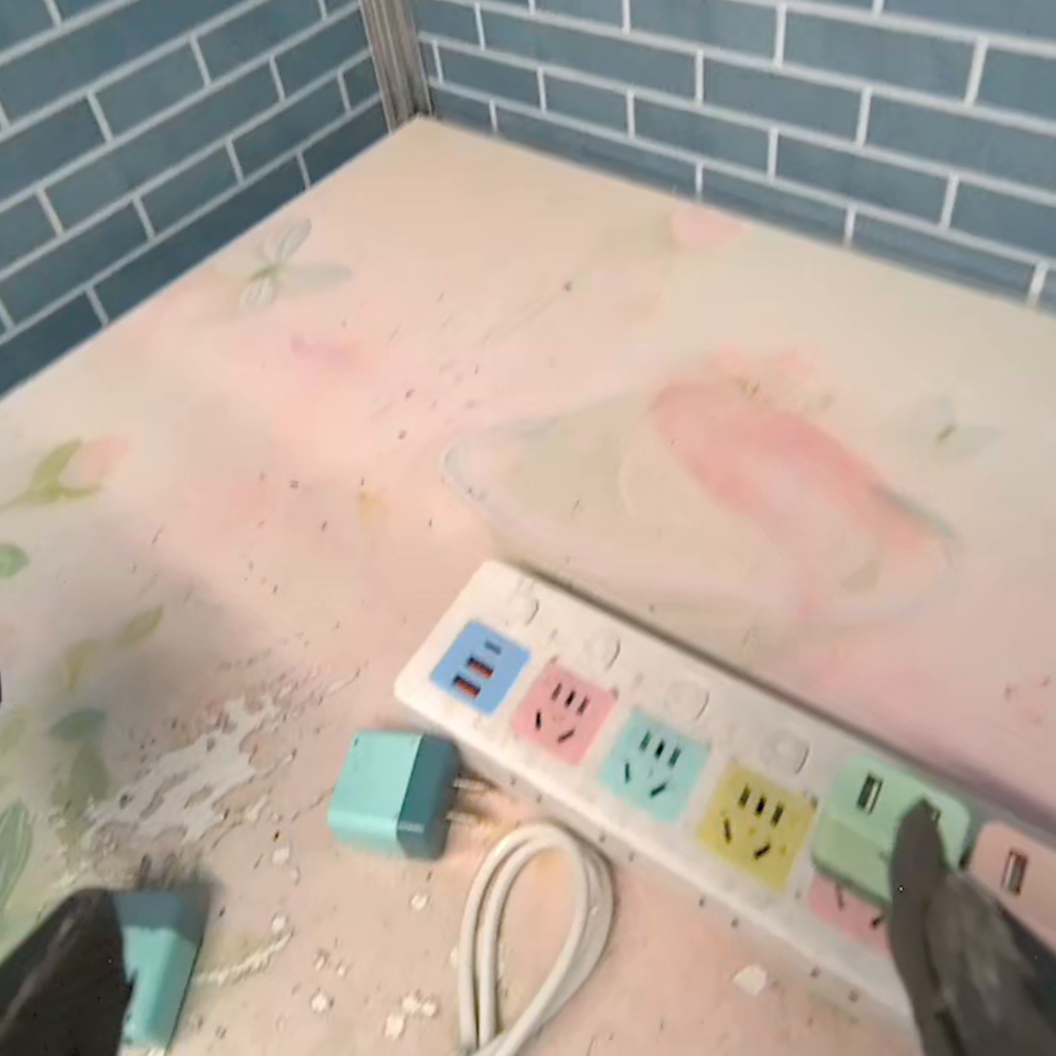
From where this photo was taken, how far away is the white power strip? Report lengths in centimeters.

36.2

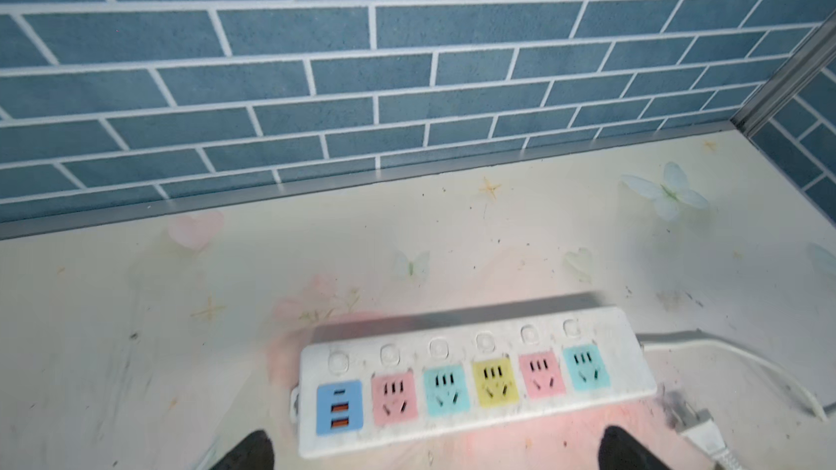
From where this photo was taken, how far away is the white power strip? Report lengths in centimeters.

26.7

